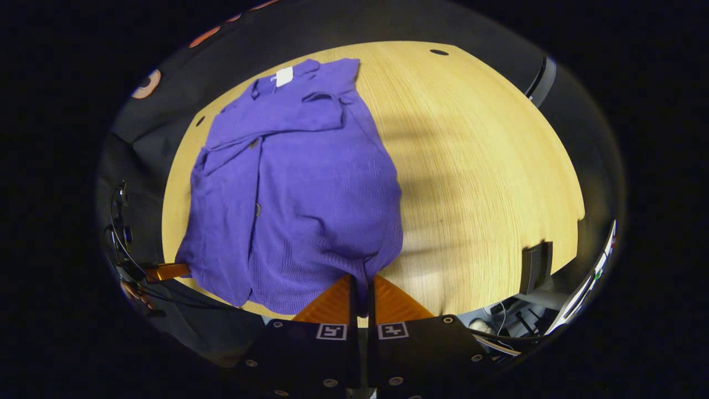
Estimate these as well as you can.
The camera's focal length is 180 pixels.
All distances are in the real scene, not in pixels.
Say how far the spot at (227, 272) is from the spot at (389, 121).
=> 34.7 cm
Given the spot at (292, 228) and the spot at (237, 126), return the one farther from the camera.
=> The spot at (237, 126)
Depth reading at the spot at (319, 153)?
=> 21.8 cm
